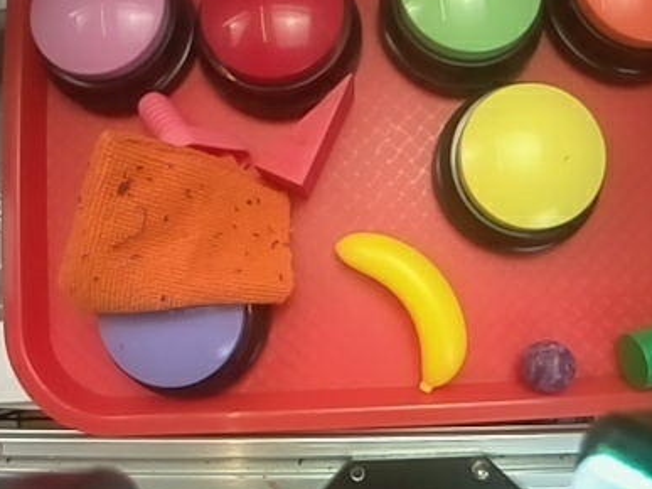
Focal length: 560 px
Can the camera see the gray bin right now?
No
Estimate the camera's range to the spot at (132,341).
0.27 m
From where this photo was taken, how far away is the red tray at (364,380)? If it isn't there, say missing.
0.28 m
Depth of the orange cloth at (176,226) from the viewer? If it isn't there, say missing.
0.24 m
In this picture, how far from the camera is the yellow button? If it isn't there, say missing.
0.26 m
